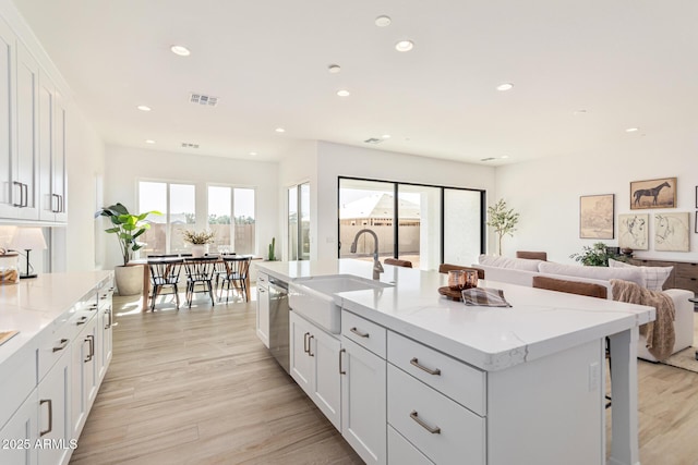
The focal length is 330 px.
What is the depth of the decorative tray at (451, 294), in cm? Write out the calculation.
Endpoints: (438, 290), (462, 297)
Actual span: about 13.2 cm
Span in pixels = sqrt((462 - 438)^2 + (297 - 290)^2) = 25 px
Distance from the camera = focal length * actual span / span in pixels = 330 * 13.2 / 25 = 174.2 cm
